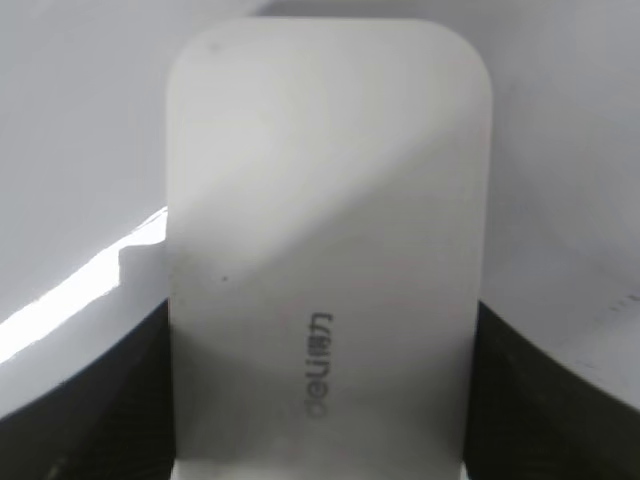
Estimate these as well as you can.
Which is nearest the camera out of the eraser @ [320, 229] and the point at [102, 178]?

the eraser @ [320, 229]

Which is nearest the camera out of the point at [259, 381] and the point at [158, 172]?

the point at [259, 381]

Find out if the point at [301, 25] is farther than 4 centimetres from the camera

yes

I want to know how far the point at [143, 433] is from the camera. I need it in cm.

8.3 centimetres

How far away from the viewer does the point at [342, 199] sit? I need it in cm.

9.1 centimetres

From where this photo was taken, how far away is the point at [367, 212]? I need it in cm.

9.1 centimetres

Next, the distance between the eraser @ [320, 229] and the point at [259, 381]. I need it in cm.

3.2 centimetres

